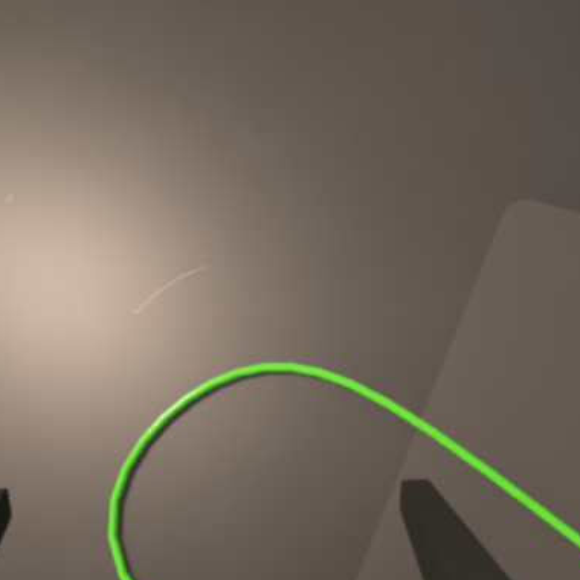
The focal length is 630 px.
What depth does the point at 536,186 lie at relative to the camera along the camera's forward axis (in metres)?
0.258

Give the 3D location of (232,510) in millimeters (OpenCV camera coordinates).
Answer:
(-22, 84, 242)

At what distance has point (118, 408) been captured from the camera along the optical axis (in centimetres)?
26.5

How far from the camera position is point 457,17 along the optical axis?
0.959 feet

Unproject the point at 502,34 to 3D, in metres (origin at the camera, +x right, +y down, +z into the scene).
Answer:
(0.095, -0.115, 0.284)

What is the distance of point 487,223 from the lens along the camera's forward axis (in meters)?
0.258

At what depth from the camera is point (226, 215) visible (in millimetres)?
284

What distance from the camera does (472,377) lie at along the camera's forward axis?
0.787 ft

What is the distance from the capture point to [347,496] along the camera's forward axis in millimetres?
236

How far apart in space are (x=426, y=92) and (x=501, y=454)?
156 millimetres

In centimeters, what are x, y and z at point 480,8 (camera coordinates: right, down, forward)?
(8.7, -13.0, 29.1)

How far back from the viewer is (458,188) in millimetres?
265

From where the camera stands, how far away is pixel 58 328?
11.18 inches
